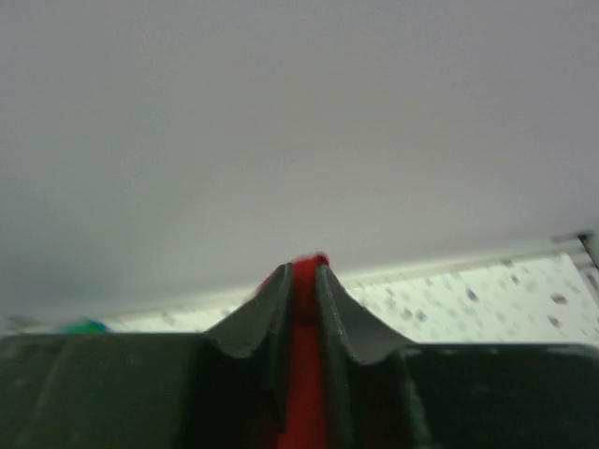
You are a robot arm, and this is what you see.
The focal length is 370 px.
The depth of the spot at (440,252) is 25.0 inches.
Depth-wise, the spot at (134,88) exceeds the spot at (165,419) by 14.6 inches.
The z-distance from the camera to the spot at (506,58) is 15.1 inches.
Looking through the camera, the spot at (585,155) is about 19.0 inches away.
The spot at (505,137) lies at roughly 18.0 inches from the camera.
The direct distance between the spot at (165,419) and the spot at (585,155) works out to 23.7 inches.
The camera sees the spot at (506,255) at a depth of 25.3 inches.
